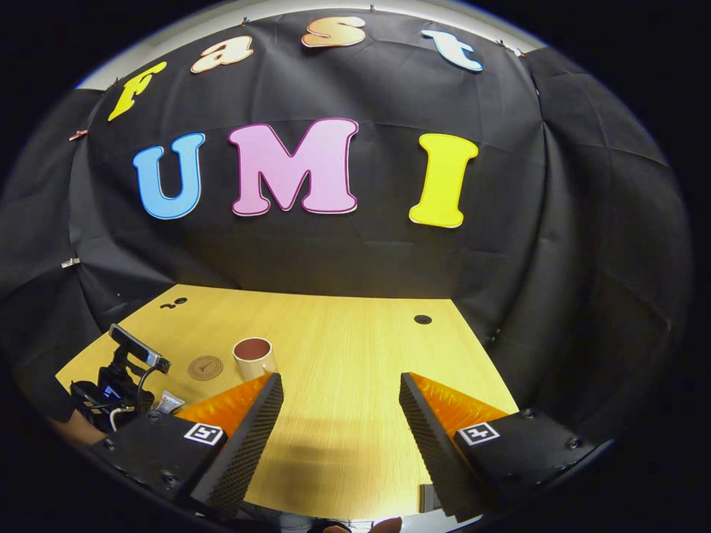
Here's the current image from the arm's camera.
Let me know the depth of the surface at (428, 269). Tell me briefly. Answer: The surface at (428, 269) sits about 70.6 cm away.
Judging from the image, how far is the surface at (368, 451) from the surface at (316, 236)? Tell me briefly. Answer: roughly 59.2 cm
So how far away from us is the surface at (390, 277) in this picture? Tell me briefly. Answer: The surface at (390, 277) sits about 72.5 cm away.
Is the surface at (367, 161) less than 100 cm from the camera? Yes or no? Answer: Yes
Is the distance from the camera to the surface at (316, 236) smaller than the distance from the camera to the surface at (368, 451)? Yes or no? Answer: No
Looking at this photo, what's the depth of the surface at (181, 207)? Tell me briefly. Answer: Roughly 59.2 cm.
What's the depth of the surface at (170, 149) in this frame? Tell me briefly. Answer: 49.3 cm.
